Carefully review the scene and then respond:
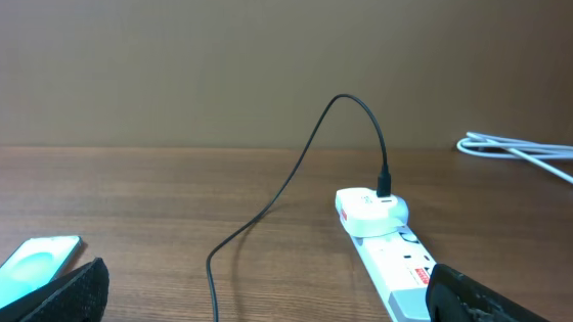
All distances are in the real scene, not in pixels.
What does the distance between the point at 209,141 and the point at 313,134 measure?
0.207 metres

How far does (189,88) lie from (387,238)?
1.424ft

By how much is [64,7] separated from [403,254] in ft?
2.120

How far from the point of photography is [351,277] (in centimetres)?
34.9

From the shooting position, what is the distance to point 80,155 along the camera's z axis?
0.618 metres

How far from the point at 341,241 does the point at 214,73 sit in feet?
1.229

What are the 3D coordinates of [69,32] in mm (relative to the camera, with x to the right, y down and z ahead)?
(-386, -229, 561)

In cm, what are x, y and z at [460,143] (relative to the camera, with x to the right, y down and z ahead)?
(32.2, -3.2, 63.0)

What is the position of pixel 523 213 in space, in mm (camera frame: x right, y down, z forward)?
(316, 70, 460)

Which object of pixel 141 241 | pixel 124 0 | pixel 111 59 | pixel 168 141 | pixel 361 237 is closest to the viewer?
pixel 361 237

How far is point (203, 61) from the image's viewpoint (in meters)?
0.584

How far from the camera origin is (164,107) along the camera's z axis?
0.624 m

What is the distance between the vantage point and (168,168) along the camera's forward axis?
569 mm

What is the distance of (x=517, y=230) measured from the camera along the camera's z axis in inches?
16.74

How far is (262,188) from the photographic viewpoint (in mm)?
510

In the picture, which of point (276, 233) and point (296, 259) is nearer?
point (296, 259)

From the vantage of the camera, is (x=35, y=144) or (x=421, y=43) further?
(x=35, y=144)

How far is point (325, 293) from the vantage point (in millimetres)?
329

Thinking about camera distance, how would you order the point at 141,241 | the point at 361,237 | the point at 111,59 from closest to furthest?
the point at 361,237 → the point at 141,241 → the point at 111,59

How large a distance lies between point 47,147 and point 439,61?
0.773 meters

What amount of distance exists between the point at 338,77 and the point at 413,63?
130 mm

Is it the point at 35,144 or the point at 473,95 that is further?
the point at 35,144

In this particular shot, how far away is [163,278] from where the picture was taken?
34.2 centimetres
